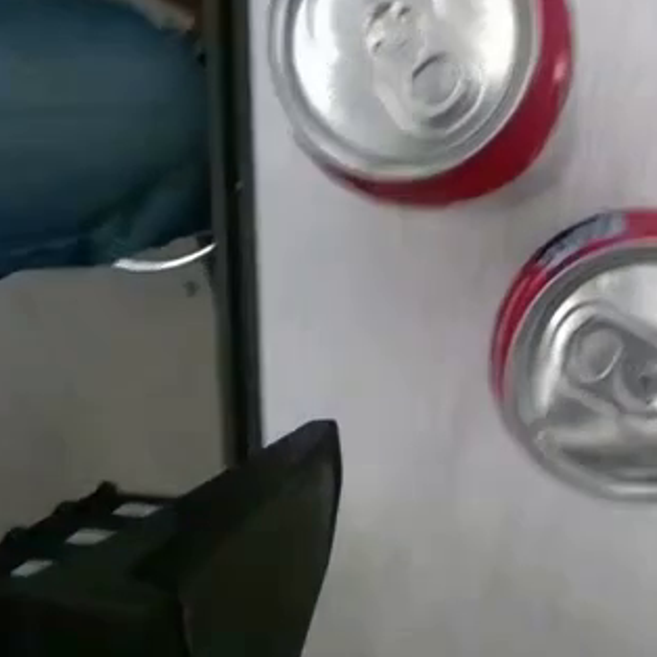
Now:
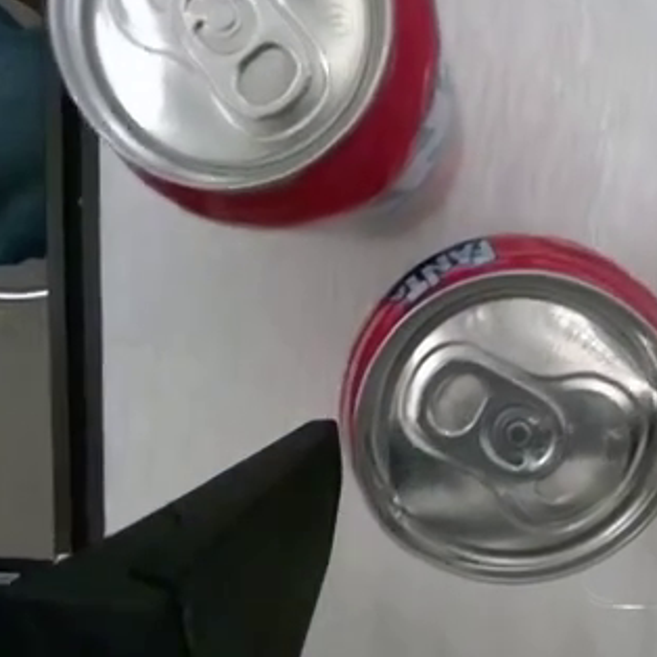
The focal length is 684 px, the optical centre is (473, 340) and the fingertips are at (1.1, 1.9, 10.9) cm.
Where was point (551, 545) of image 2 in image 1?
out of view
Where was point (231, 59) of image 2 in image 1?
[403, 71]
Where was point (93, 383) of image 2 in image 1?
[255, 344]
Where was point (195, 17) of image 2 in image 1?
[375, 38]
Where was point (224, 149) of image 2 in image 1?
[395, 144]
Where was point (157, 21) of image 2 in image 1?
[341, 40]
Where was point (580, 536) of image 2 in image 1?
out of view
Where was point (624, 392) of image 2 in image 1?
out of view
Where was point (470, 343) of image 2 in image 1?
[604, 303]
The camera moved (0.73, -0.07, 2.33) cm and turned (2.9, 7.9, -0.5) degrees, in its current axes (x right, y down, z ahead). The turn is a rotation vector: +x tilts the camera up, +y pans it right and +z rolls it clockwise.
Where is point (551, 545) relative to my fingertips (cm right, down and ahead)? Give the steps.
Same point in image 1: out of view, so can't triangulate
Depth ≈ 11.1 cm
Right of the camera = (x - centre x) × depth / focal length = (551 - 473) × 11.1 / 684 = 1.3 cm
Down from the camera = (y - centre y) × depth / focal length = (545 - 340) × 11.1 / 684 = 3.3 cm
From the fingertips = (right, down, depth) - fingertips = (1.3, 3.3, 11.1) - (1.1, 1.9, 10.9) = (0.2, 1.4, 0.2) cm
Would closing now pinch that exact spot? maybe
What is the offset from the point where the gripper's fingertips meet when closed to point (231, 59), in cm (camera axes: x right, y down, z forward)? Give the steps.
Same point in image 1: (403, 71)
Lens distortion: small
Without the rotation = (403, 71) rotated by (-2.9, -7.9, 0.5) degrees = (310, 103)
Shift in x = 310 - 231 = 79 px
Pixels from centre = 310 - 473 = -163 px
Depth = (focal length × move right - pixels from centre × move ahead) / shift = (684 × 0.73 - (-163) × 2.33) / 79 = (499.32 - (-379.79)) / 79 = 879.11 / 79 = 11.1 cm
Right of the camera = (x - centre x) × depth / focal length = (231 - 473) × 11.1 / 684 = -3.9 cm
Down from the camera = (y - centre y) × depth / focal length = (59 - 340) × 11.1 / 684 = -4.6 cm
From the fingertips = (right, down, depth) - fingertips = (-3.9, -4.6, 11.1) - (1.1, 1.9, 10.9) = (-5.0, -6.5, 0.2) cm
Would closing now pinch that exact spot? no
